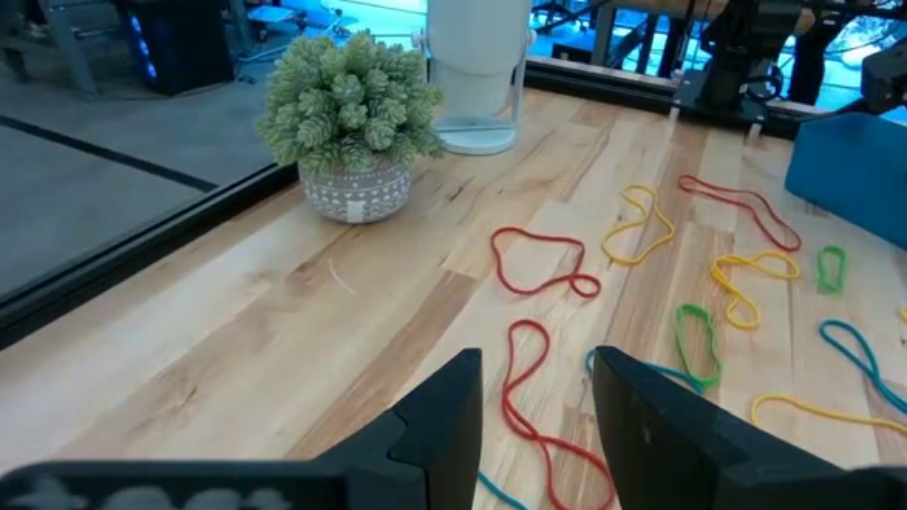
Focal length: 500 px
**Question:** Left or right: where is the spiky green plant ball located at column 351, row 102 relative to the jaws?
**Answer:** I'm going with left.

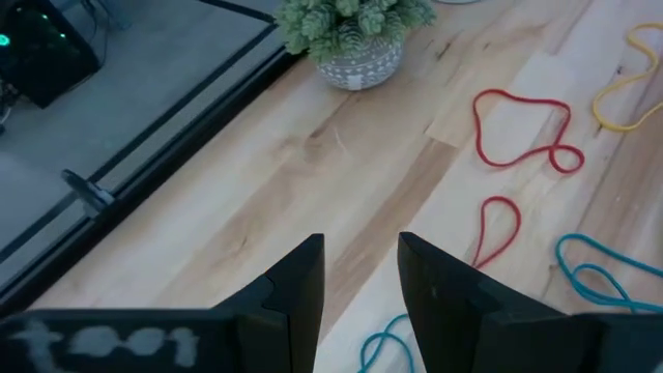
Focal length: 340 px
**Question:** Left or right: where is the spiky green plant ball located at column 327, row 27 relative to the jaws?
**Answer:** I'm going with left.

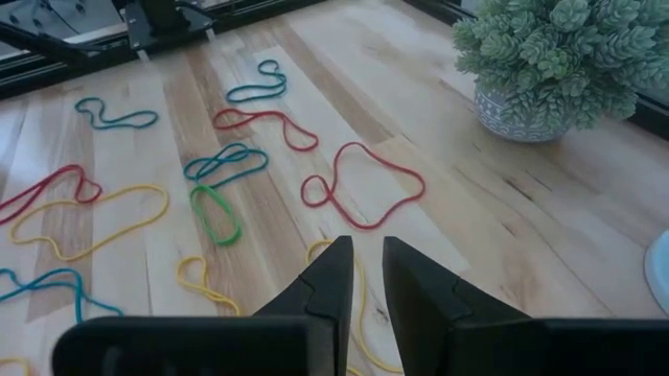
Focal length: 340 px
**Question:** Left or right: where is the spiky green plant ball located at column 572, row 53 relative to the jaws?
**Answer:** I'm going with right.

